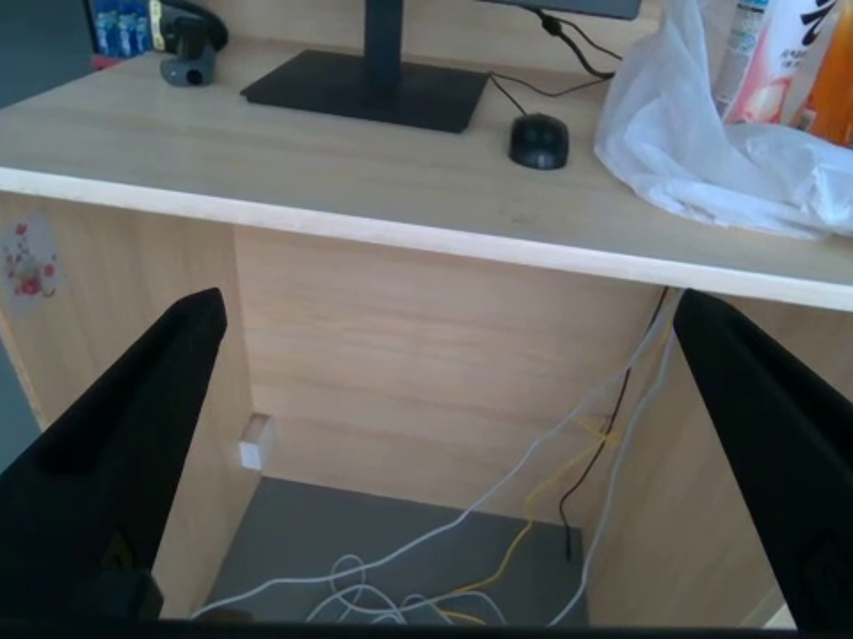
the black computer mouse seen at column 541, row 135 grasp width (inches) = 1.9
